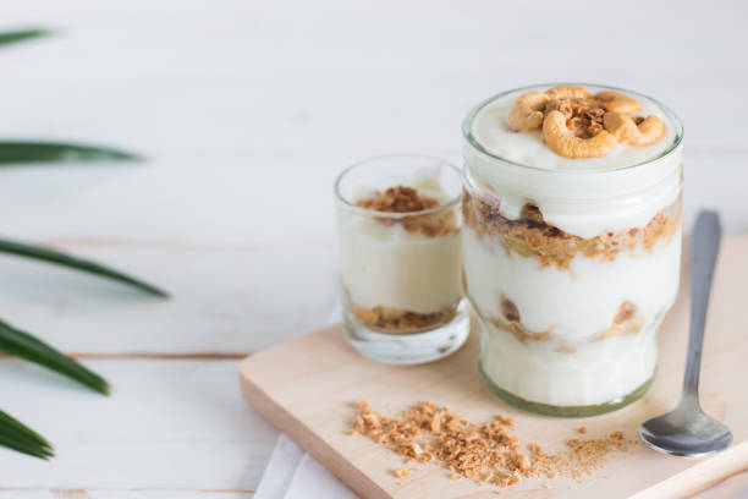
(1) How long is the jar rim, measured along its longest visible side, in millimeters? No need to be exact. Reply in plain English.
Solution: The longest visible dimension of the jar rim is 75 millimeters.
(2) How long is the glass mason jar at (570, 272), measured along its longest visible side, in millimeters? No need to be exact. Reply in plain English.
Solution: The longest visible dimension of the glass mason jar at (570, 272) is 111 millimeters.
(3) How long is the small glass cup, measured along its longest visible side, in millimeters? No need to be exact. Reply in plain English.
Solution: The longest visible dimension of the small glass cup is 78 millimeters.
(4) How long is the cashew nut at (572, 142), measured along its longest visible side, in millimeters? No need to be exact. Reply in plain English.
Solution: The longest visible dimension of the cashew nut at (572, 142) is 24 millimeters.
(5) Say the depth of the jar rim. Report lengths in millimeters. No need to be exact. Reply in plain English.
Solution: From the lens, the jar rim is about 519 millimeters away.
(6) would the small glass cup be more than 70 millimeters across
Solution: no
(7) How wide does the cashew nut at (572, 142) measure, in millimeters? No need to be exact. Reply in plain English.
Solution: Side to side, the width of the cashew nut at (572, 142) is about 13 millimeters.
